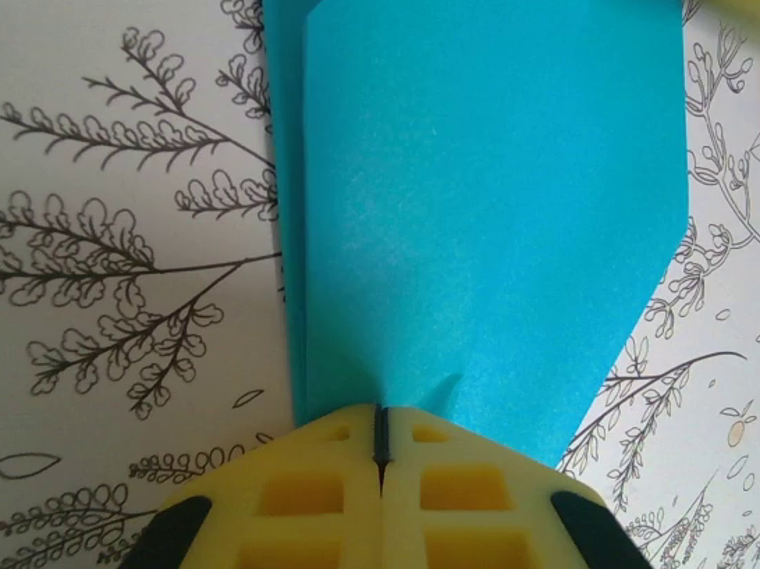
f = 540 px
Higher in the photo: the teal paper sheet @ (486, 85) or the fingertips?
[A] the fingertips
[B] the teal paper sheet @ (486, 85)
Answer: B
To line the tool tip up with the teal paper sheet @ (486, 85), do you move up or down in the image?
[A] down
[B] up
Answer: B
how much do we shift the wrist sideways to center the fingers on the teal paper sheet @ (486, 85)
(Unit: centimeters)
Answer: Right by 1.9 cm
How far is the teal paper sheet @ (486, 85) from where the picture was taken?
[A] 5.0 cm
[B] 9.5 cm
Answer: B
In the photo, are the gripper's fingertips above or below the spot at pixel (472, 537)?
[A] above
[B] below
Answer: A
